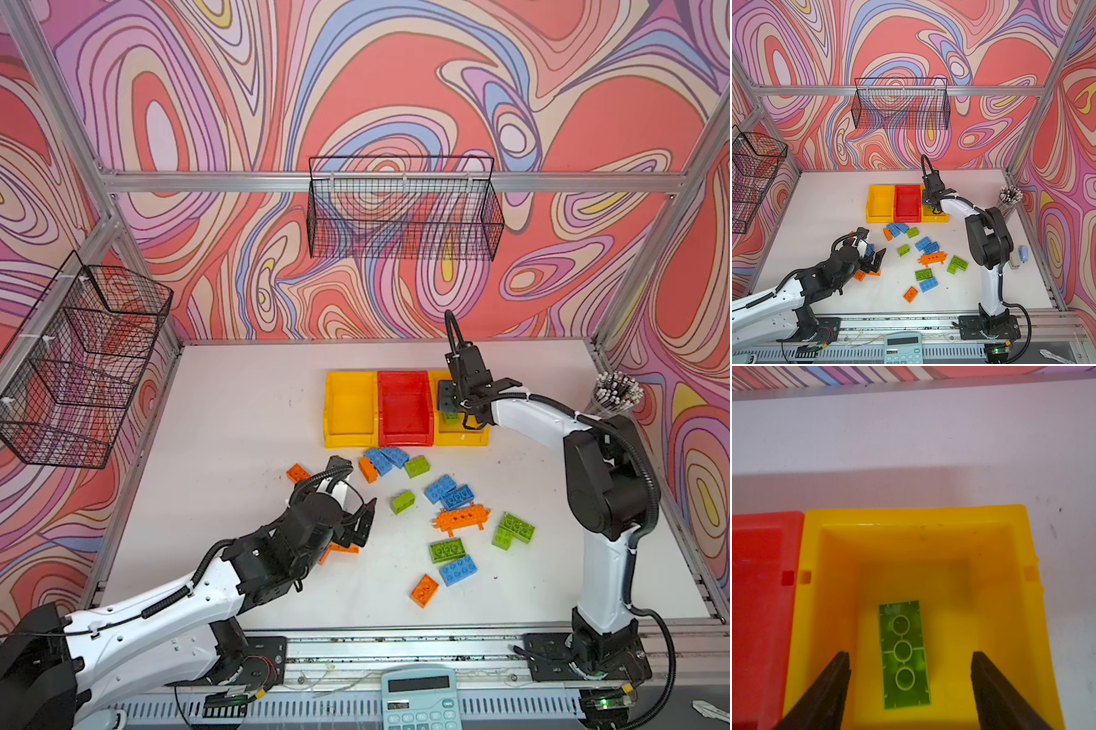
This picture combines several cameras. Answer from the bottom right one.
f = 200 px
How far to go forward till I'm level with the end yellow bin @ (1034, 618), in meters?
0.010 m
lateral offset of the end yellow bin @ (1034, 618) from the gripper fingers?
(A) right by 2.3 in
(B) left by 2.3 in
A
